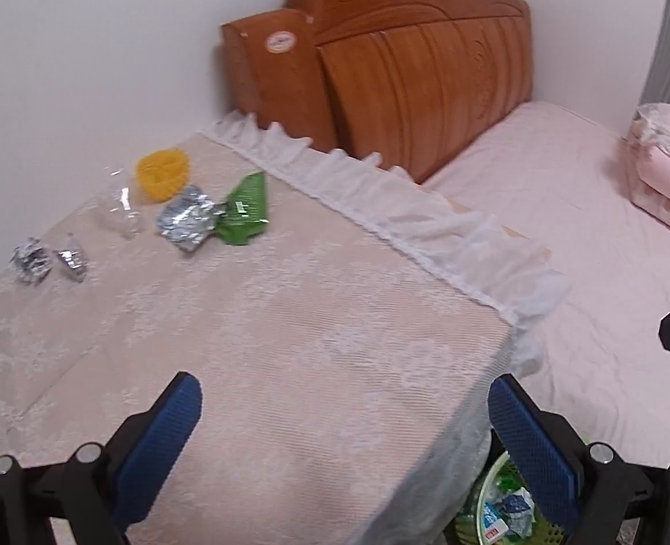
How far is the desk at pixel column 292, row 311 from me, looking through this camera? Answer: It's 312 mm away.
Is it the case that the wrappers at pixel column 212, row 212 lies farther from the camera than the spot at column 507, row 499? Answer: no
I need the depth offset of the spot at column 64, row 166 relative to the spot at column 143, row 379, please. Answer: Depth difference is 142 mm.
